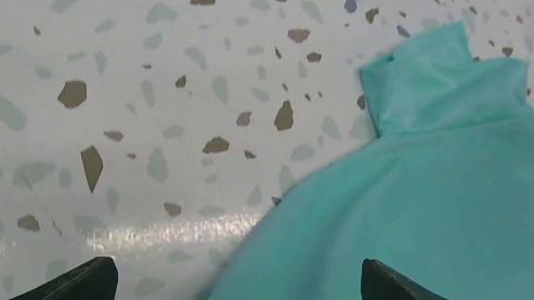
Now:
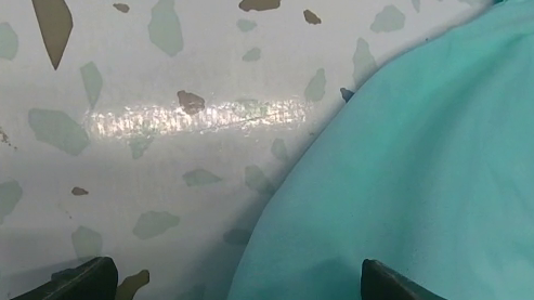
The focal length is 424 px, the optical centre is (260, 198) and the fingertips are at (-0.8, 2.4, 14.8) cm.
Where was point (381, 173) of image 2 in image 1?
[300, 251]
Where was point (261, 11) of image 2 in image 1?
[216, 153]
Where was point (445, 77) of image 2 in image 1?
[344, 187]
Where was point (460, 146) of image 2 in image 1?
[355, 231]
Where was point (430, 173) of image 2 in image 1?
[334, 250]
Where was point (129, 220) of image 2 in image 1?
[132, 284]
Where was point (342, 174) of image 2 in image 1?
[272, 251]
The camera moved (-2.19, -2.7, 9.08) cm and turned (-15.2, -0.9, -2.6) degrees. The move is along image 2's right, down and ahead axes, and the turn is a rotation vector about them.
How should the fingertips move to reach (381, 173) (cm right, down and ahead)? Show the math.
In image 1: (300, 251)
Lens distortion: small
Without the rotation = (300, 251) rotated by (15.2, 0.9, 2.6) degrees = (307, 140)
Parallax in x = 307 - 381 = -74 px
Pixels from centre = 307 - 260 = 47 px
Depth = (focal length * move right - pixels from centre * move ahead) / parallax = (424 * (-2.19) - 47 * 9.08) / (-74) = (-928.56 - 426.76) / (-74) = -1355.32 / (-74) = 18.3 cm
Right of the camera = (x - centre x) * depth / focal length = (381 - 260) * 18.3 / 424 = 5.2 cm
Down from the camera = (y - centre y) * depth / focal length = (173 - 198) * 18.3 / 424 = -1.1 cm
From the fingertips = (right, down, depth) - fingertips = (5.2, -1.1, 18.3) - (-0.8, 2.4, 14.8) = (6.0, -3.5, 3.5) cm
Between the fingers? no
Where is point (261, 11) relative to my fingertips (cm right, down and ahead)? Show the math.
In image 1: (216, 153)
Lens distortion: small
Without the rotation = (216, 153) rotated by (15.2, 0.9, 2.6) degrees = (225, 31)
Parallax in x = 225 - 261 = -36 px
Pixels from centre = 225 - 260 = -35 px
Depth = (focal length * move right - pixels from centre * move ahead) / parallax = (424 * (-2.19) - (-35) * 9.08) / (-36) = (-928.56 - (-317.8)) / (-36) = -610.76 / (-36) = 17.0 cm
Right of the camera = (x - centre x) * depth / focal length = (261 - 260) * 17.0 / 424 = 0.0 cm
Down from the camera = (y - centre y) * depth / focal length = (11 - 198) * 17.0 / 424 = -7.5 cm
From the fingertips = (right, down, depth) - fingertips = (0.0, -7.5, 17.0) - (-0.8, 2.4, 14.8) = (0.8, -9.9, 2.2) cm
Between the fingers? no
